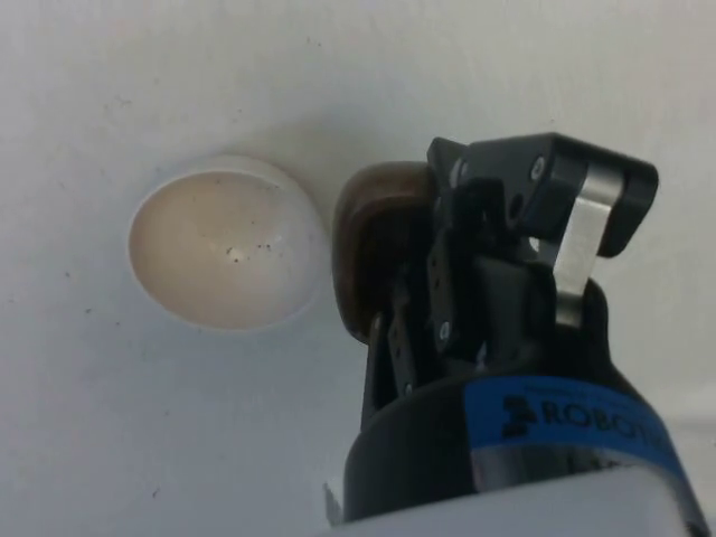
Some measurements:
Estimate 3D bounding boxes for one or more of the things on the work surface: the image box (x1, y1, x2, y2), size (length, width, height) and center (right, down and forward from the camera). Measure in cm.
1. white bowl: [129, 156, 329, 330]; [11.8, 10.9, 5.6]; [-7.8, -2.2, 42.3] cm

